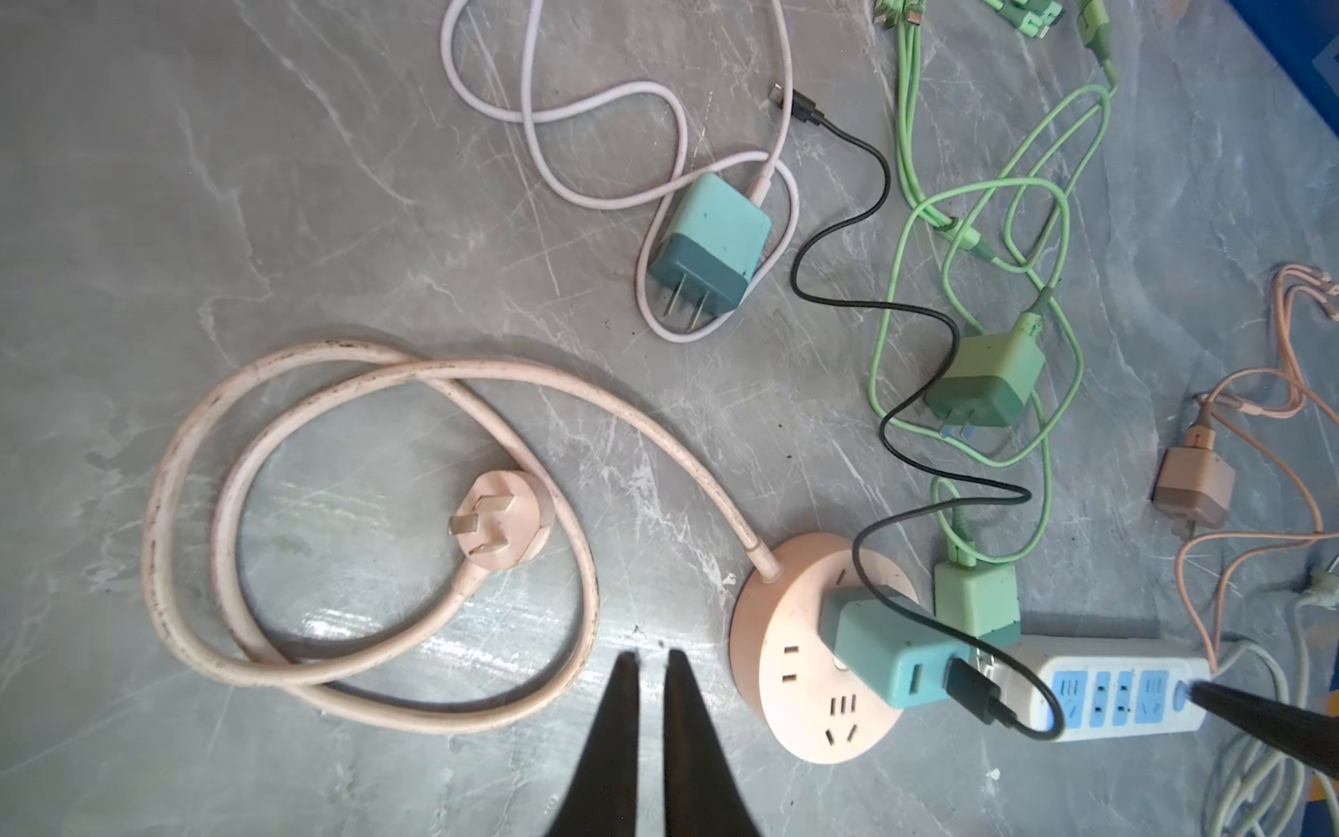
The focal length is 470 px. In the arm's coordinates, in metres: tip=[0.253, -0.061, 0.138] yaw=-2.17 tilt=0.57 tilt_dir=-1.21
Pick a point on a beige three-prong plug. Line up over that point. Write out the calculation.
Beige three-prong plug: pixel (500, 519)
Where the gripper would land: (565, 532)
Gap right in the image ≈ -0.028 m
Gap up in the image ≈ 0.010 m
Image right, in the arm's axes = (cos(yaw), sin(yaw)) = (cos(-2.17), sin(-2.17)) = (-0.564, -0.826)
Image up, in the arm's axes = (-sin(yaw), cos(yaw)) = (0.826, -0.564)
Move = gap right × image right + gap up × image up = -0.028 × (-0.564, -0.826) + 0.010 × (0.826, -0.564) = (0.024, 0.017) m
Goal = tip + move = (0.253, -0.061) + (0.024, 0.017) = (0.277, -0.044) m
Distance to move = √(0.024² + 0.017²) = 0.029 m
Already lined up (within 0.02 m)? 0.029 ≥ 0.02, so no
